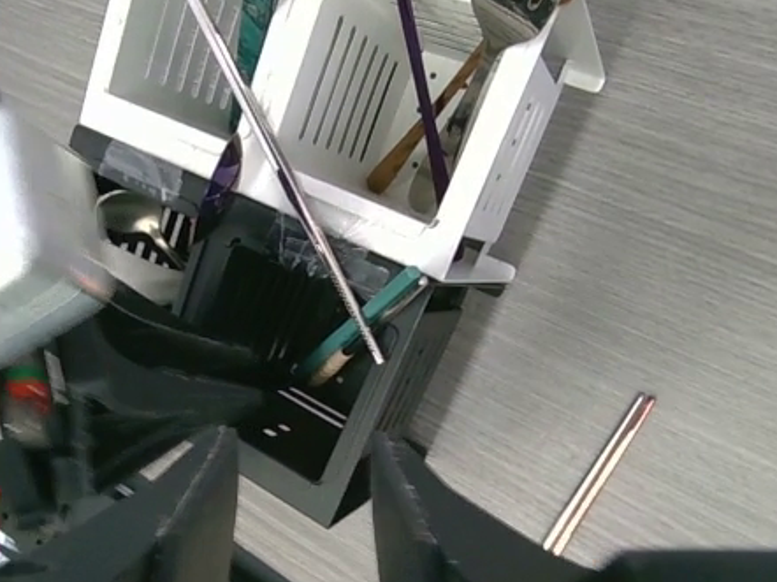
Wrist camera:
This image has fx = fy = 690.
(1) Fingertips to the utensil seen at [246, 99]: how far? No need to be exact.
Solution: 7 inches.
